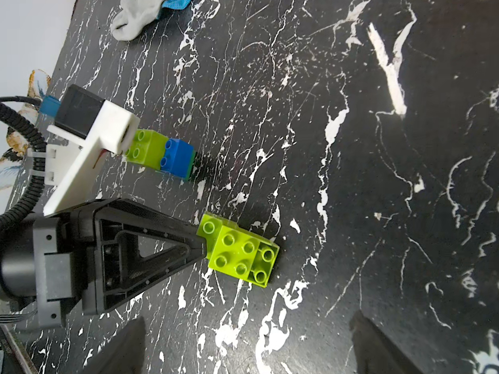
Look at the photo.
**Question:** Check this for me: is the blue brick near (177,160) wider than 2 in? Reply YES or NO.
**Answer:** NO

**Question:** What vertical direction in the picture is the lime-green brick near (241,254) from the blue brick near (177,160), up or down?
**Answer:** Down

